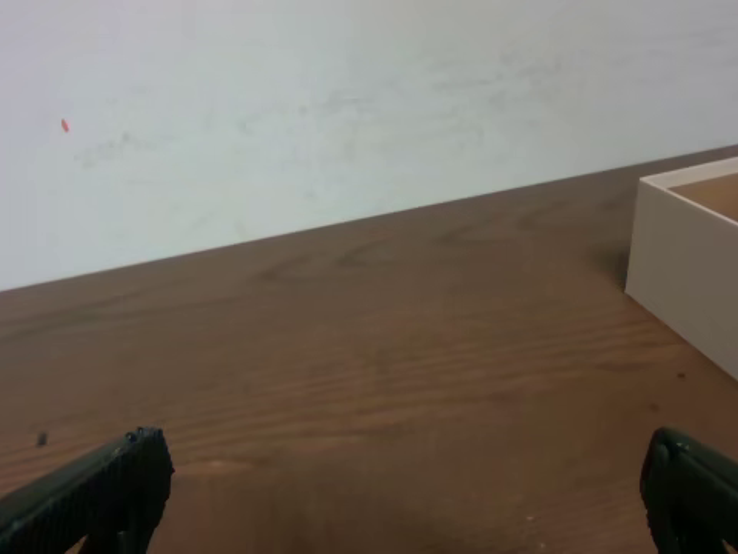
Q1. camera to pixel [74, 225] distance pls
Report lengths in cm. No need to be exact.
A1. 58 cm

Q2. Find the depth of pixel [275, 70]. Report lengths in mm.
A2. 529 mm

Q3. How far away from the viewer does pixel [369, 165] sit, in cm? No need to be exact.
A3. 60 cm

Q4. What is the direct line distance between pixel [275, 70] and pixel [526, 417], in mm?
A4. 424 mm

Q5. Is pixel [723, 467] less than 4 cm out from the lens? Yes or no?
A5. no

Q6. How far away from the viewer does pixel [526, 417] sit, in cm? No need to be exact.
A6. 31 cm

